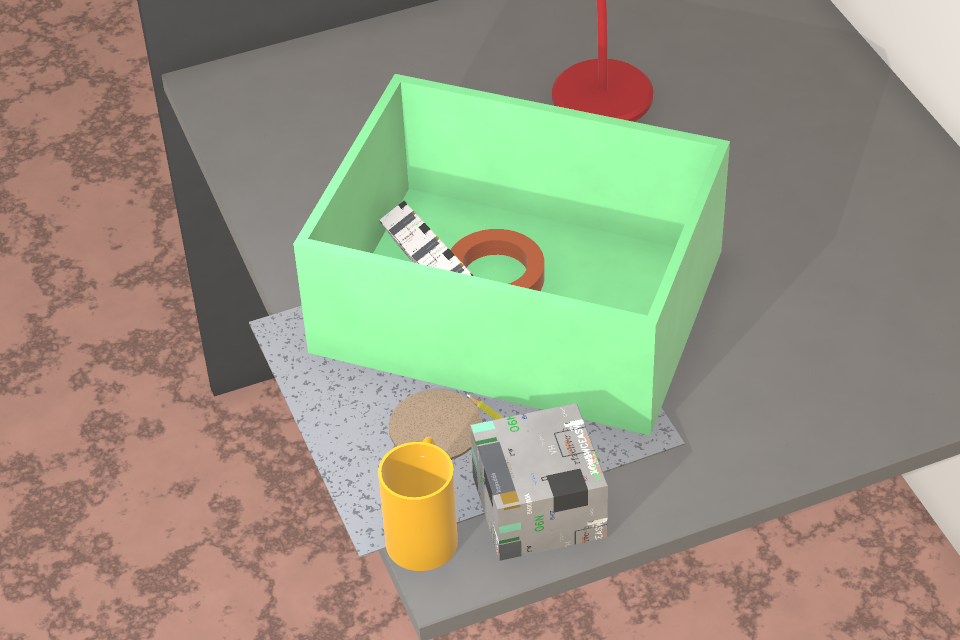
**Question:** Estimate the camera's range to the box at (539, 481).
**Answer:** 6.6 feet or so.

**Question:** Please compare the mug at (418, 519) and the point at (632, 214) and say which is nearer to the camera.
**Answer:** the mug at (418, 519)

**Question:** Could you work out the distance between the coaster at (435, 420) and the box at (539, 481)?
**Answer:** They're about 0.7 feet apart.

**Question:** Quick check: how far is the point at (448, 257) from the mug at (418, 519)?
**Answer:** Looks like 1.2 feet.

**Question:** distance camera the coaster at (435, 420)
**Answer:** It's roughly 7.1 feet from the lens.

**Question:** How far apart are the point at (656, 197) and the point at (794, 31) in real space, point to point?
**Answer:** About 1.5 feet, straight-line.

